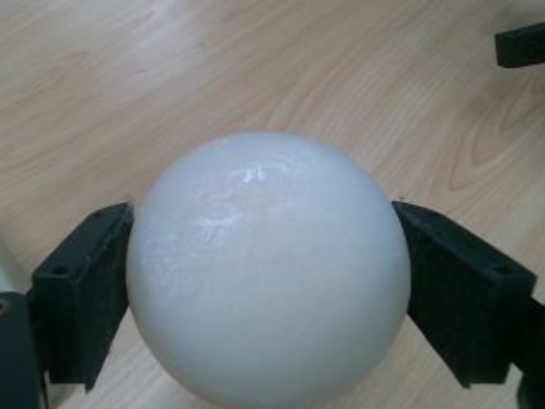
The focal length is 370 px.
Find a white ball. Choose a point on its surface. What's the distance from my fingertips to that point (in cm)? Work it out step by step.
Where the fingertips would meet: at (253, 229), depth ~ 11.4 cm
White ball: at (268, 263), depth ~ 7.1 cm
Forward = object depth - fingertip depth = 7.1 - 11.4 = -4.3 cm
Right of the fingertips ~ -0.1 cm
Down from the fingertips ~ 0.4 cm
Straight-line distance = sqrt(forward**2 + right**2 + down**2) = sqrt((-4.3)**2 + (-0.1)**2 + 0.4**2) = 4.3 cm
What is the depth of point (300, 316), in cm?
6.9
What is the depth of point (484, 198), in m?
0.225
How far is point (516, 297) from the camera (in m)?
0.065
